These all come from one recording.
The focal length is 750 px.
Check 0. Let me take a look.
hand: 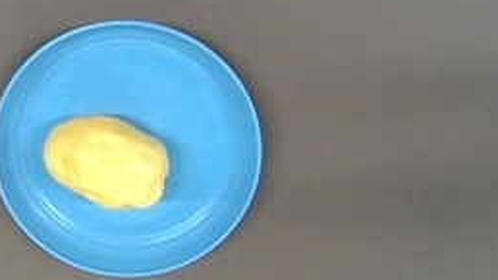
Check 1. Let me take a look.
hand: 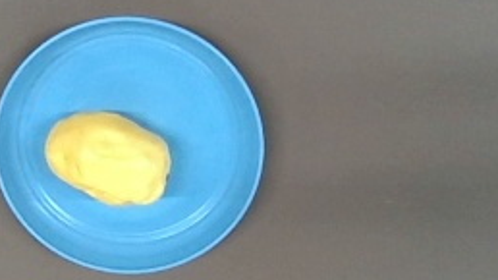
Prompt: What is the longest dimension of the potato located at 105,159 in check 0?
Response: around 0.089 meters

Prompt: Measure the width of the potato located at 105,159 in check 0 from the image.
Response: around 0.062 meters

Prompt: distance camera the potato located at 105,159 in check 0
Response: around 0.520 meters

